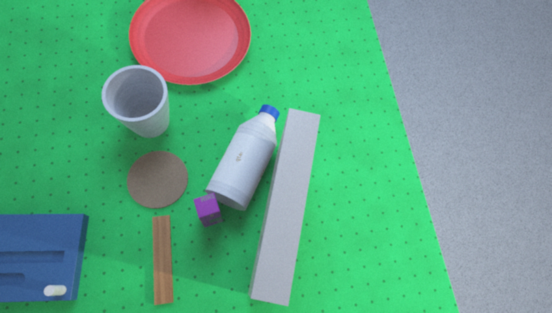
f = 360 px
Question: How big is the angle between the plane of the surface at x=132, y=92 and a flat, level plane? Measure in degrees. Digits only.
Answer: 81

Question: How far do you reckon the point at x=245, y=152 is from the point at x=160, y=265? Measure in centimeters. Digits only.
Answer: 19

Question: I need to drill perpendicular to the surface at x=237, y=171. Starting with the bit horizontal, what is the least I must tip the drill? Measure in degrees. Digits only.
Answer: 87

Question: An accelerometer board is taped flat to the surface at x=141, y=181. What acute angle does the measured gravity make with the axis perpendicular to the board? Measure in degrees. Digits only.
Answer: 0

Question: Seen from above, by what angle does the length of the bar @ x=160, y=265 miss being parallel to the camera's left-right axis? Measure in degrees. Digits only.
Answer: 82

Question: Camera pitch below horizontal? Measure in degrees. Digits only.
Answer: 70

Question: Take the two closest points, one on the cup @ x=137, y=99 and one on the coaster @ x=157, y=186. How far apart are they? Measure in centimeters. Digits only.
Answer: 2

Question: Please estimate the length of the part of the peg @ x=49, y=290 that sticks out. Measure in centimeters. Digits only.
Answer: 3

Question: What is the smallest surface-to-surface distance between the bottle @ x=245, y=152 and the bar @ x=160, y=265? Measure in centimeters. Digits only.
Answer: 6

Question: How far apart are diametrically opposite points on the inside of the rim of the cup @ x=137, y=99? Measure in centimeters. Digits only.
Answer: 7

